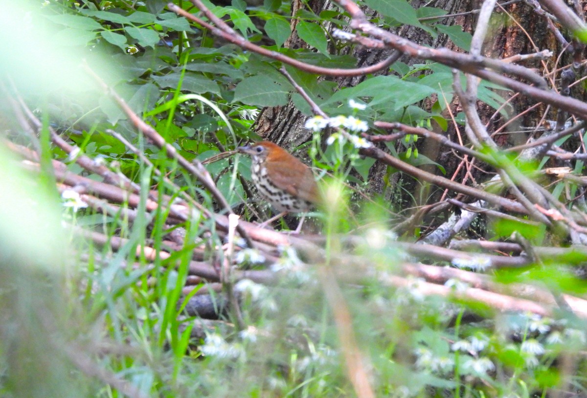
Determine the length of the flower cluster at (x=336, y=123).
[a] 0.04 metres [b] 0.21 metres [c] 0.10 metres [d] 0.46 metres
c

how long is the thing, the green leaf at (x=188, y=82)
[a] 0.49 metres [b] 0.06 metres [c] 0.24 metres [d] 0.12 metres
d

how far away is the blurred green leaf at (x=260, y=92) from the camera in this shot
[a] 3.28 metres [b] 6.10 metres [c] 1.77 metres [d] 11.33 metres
c

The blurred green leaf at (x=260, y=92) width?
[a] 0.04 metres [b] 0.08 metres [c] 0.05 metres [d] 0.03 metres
c

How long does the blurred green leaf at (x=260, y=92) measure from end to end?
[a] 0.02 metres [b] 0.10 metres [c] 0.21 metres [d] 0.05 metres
b

